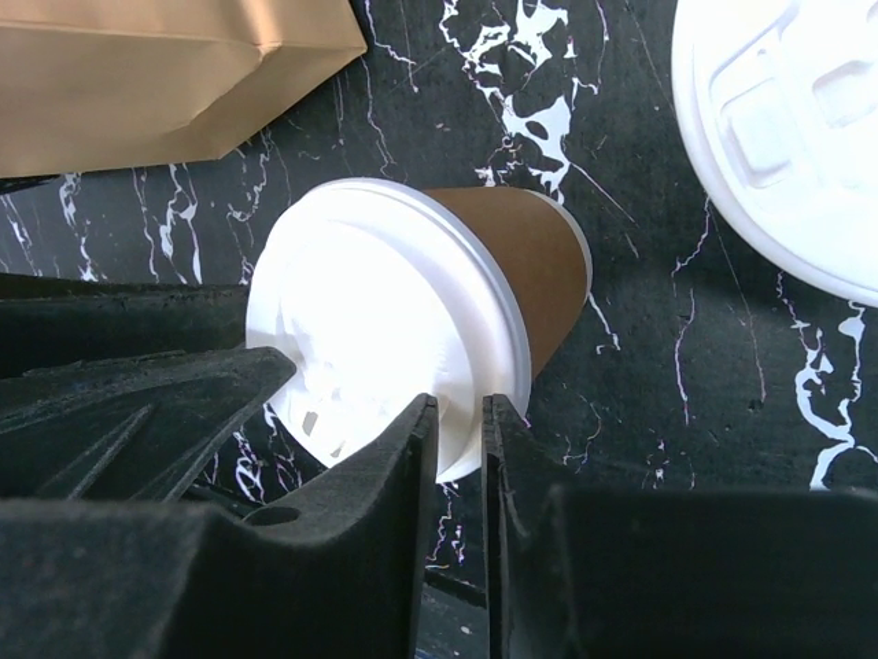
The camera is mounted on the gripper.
(1) How far must you still advance to be level with the white lid seen at x=382, y=302, in cm? Leave out the unit.
Solution: 2.0
(2) Determine how far the end effector tips are from the creased brown paper bag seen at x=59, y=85. [cm] Leave out the unit.
Solution: 16.3
(3) How big is the sideways gap from the hand to the white lid seen at x=382, y=302, and which way, in cm? Leave out the unit. Count right as positive.
Solution: -1.8
